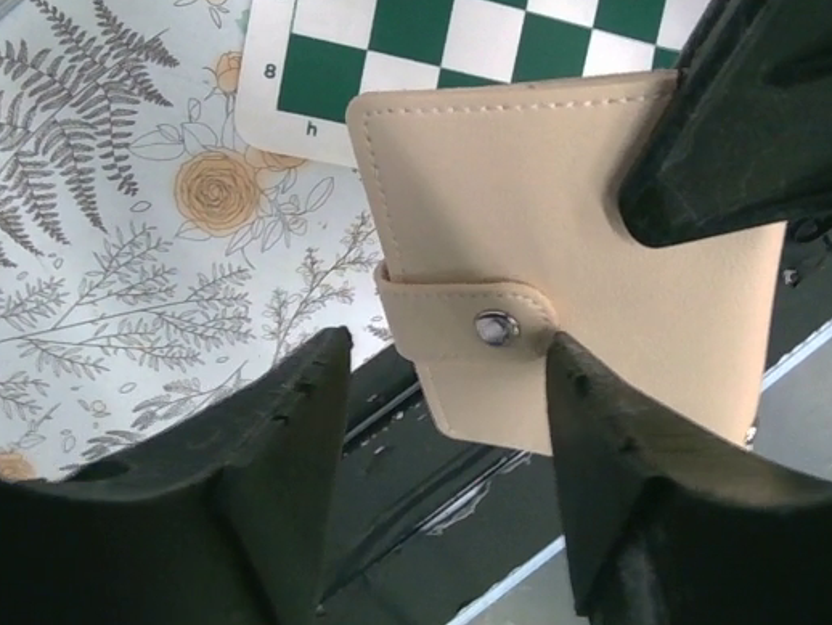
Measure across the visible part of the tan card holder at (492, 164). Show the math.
Actual span ≈ 7.9 cm
Edges: (378, 282), (779, 250)
Span in the image = √((779 - 378)² + (282 - 250)²) = 402 px
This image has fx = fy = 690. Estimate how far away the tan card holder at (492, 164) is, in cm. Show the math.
Depth = focal length · actual span / span in the image = 690 · 7.9 / 402 = 13.6 cm
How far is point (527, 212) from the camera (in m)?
0.130
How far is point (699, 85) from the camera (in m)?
0.107
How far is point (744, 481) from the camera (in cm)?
7.0
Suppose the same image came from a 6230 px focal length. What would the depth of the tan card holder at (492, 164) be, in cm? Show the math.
Depth = focal length · actual span / span in the image = 6230 · 7.9 / 402 = 122.4 cm
